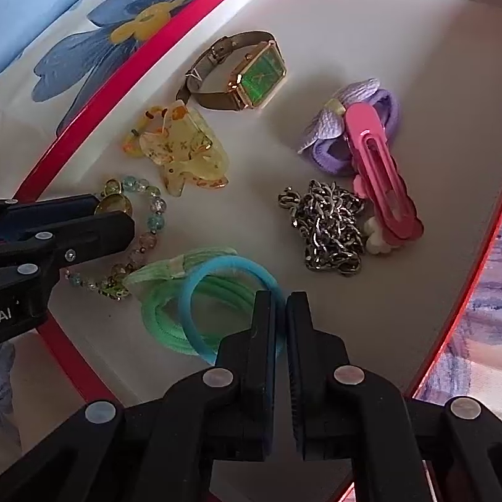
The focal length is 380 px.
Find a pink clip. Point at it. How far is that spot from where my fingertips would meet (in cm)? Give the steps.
Where the fingertips would meet: at (276, 308), depth ~ 12.9 cm
Pink clip: at (378, 183), depth ~ 13.5 cm
Forward = object depth - fingertip depth = 13.5 - 12.9 = 0.6 cm
Right of the fingertips ~ 3.7 cm
Down from the fingertips ~ -4.4 cm
Straight-line distance = sqrt(forward**2 + right**2 + down**2) = sqrt(0.6**2 + 3.7**2 + (-4.4)**2) = 5.8 cm
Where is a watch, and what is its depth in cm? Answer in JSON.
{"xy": [261, 71], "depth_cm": 18.8}
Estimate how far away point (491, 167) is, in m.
0.135
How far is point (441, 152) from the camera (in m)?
0.147
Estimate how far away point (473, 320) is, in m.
0.113
